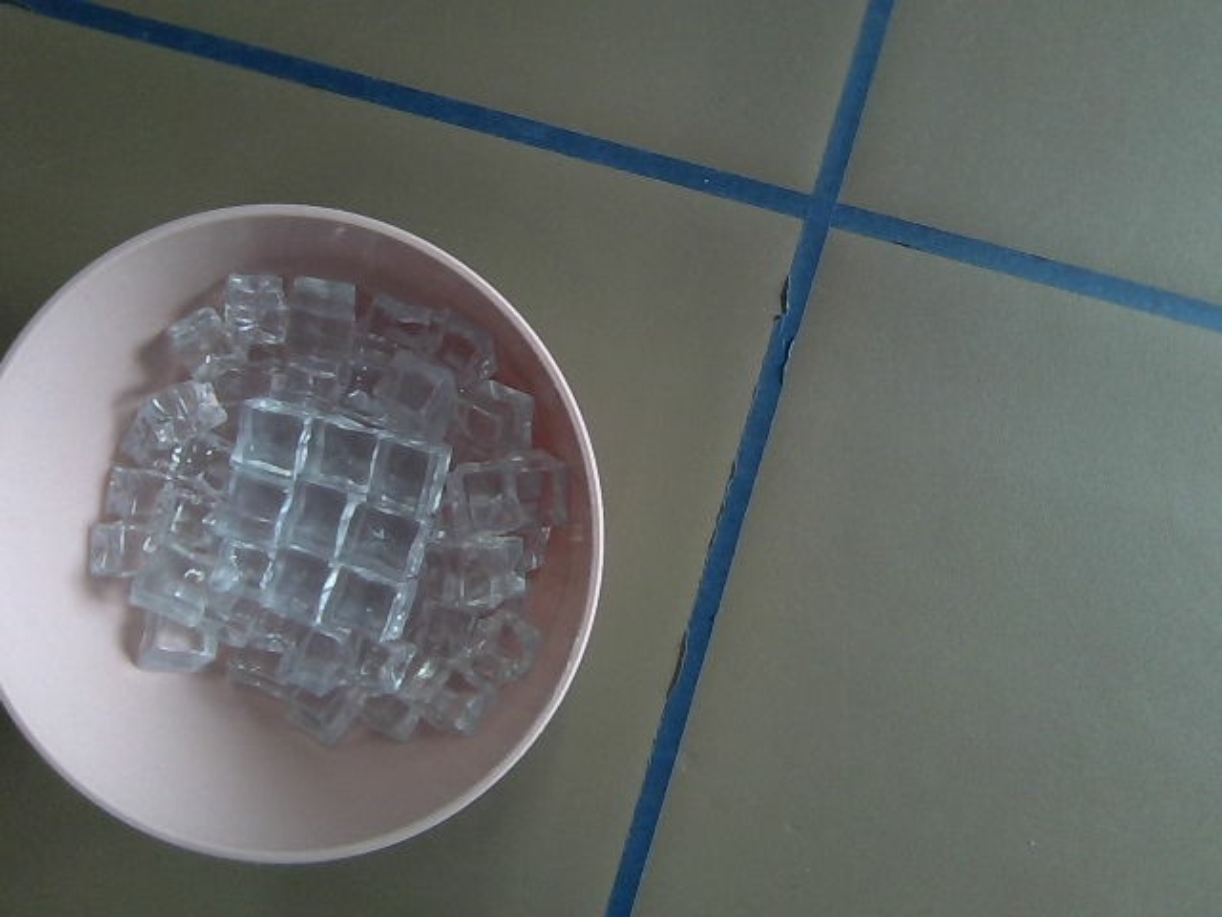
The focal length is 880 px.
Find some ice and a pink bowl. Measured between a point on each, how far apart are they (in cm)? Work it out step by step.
Ice: at (172, 648), depth ≈ 32.1 cm
Pink bowl: at (184, 755), depth ≈ 30.7 cm
Offset across the image ≈ 3.6 cm
Depth offset = 32.1 - 30.7 = 1.4 cm
Straight-line distance = √(offset across the image² + depth offset²) = √(3.6² + 1.4²) = 3.9 cm
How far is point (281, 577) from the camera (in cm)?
31.5
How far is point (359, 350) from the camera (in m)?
0.315
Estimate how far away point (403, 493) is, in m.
0.310
